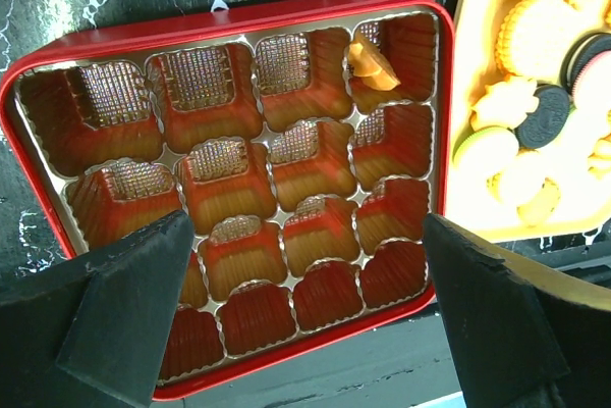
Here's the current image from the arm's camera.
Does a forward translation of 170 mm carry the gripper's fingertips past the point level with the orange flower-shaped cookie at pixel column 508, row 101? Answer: Yes.
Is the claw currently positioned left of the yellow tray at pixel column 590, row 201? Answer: Yes.
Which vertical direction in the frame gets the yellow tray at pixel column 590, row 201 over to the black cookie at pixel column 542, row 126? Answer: up
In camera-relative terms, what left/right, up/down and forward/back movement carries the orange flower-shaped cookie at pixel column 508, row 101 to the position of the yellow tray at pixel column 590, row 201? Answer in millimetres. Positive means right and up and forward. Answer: 123, -72, 101
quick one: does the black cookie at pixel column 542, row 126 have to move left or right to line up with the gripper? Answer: left
